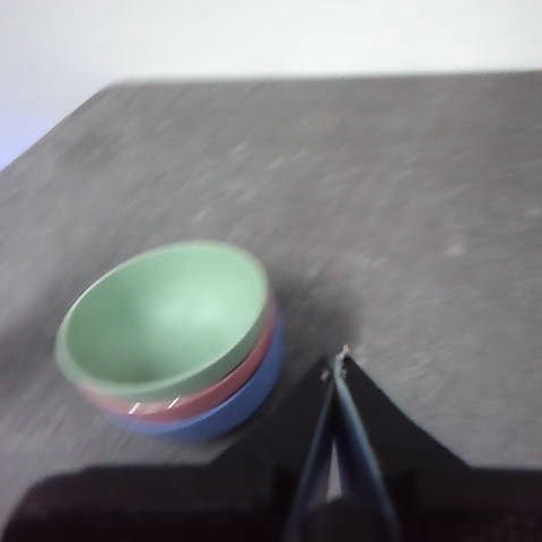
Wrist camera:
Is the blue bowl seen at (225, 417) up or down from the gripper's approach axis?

To aim directly at the blue bowl seen at (225, 417), the end effector must shift, in its own frame, down.

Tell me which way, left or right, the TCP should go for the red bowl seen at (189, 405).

With the gripper as reference, the red bowl seen at (189, 405) sits to the left.

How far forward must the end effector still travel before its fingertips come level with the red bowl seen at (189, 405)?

Looking down the gripper's axis, the fingertips are behind the red bowl seen at (189, 405) by 16.9 cm.

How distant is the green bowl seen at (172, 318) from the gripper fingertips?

The gap from the gripper tips to the green bowl seen at (172, 318) is around 35.7 cm.

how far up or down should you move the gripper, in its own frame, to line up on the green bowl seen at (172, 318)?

The TCP, moving up or down in the gripper's frame to center on the green bowl seen at (172, 318), needs to go 13.5 cm down.

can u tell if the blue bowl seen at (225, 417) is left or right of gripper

To line up with the blue bowl seen at (225, 417), the gripper must shift left.

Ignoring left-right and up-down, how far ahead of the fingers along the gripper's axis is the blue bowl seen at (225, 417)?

The gripper's remaining advance to be level with the blue bowl seen at (225, 417) is 19.0 cm.

